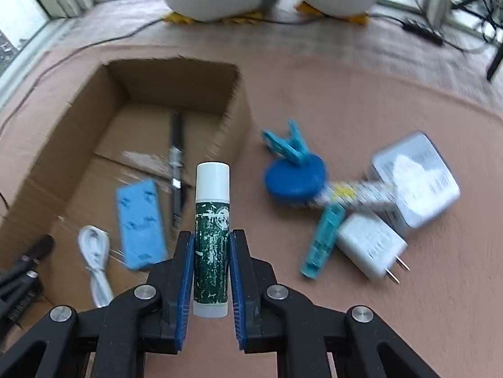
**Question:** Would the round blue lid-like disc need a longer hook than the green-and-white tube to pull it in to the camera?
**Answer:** Yes.

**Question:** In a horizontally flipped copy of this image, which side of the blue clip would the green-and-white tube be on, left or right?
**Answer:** Right.

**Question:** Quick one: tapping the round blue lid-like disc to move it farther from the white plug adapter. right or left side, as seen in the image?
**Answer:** Right.

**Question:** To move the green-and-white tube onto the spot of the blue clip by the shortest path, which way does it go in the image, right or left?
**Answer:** Right.

